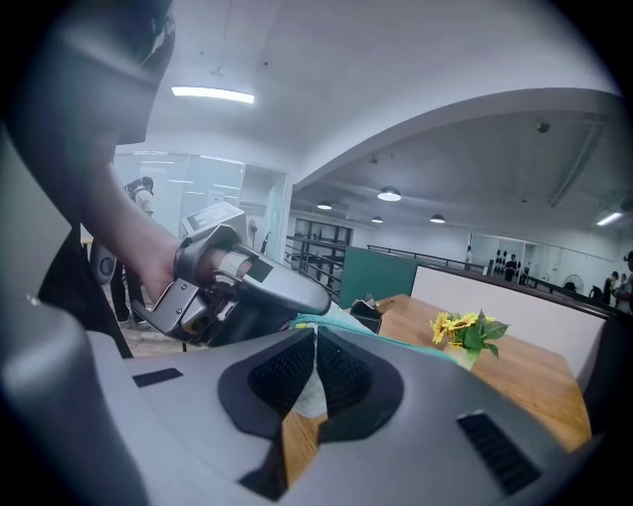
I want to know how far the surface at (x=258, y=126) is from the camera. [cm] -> ~225.3 centimetres.
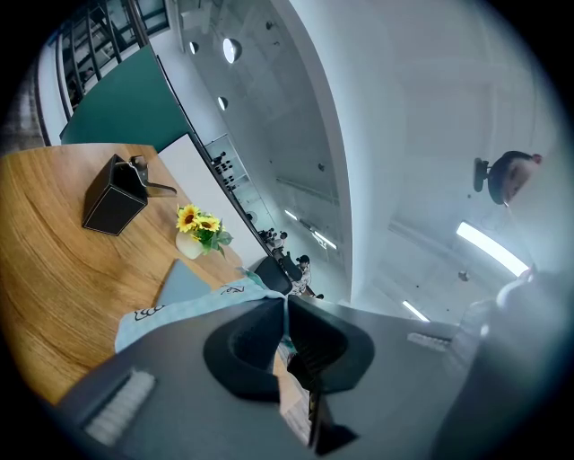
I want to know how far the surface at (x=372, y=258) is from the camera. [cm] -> ~305.9 centimetres.
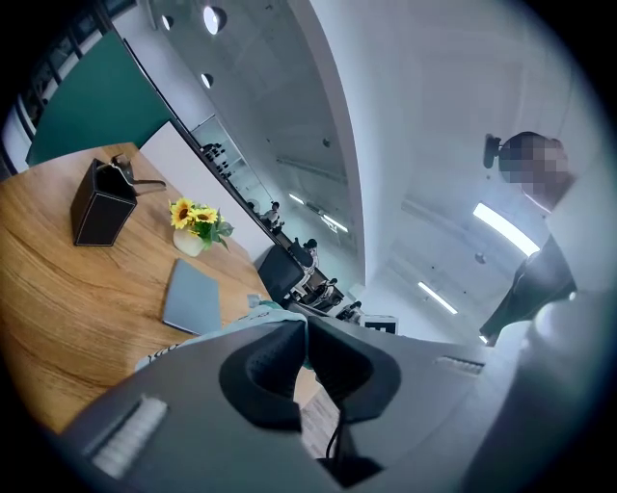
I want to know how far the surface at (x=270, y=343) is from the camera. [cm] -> ~6.7 centimetres.
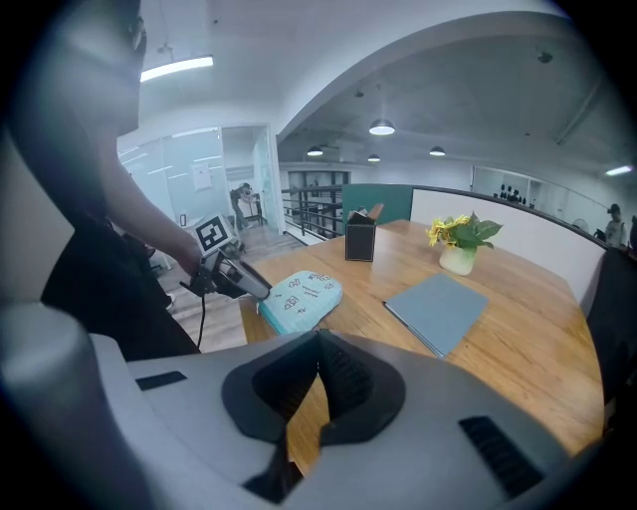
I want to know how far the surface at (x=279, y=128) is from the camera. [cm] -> ~227.1 centimetres.
